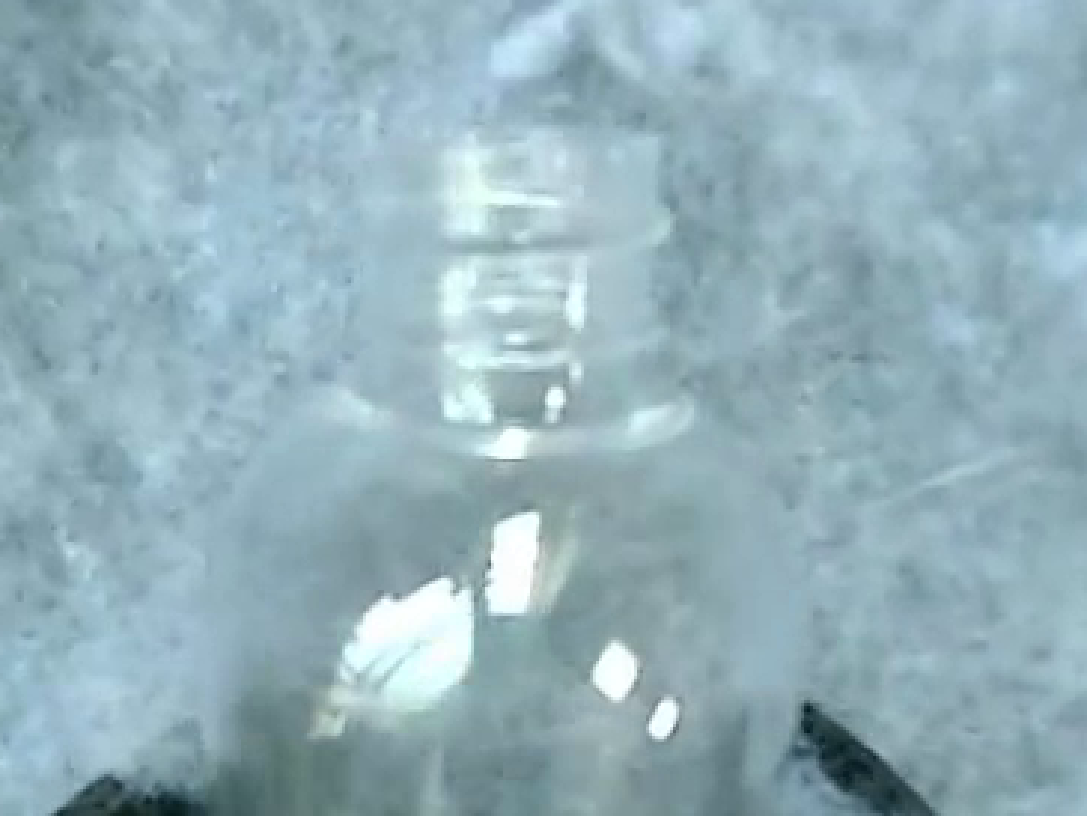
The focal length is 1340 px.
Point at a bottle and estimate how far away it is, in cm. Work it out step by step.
Position in the image: (516, 617)
Endpoints: (224, 686), (796, 701)
Size in pixels = sqrt((796 - 224)^2 + (701 - 686)^2) = 572 px
Physical size: about 4.6 cm
Distance from the camera = focal length * physical size / size in pixels = 1340 * 4.6 / 572 = 10.8 cm
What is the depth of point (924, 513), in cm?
10.6
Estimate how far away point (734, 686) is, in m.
0.104
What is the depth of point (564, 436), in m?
0.100
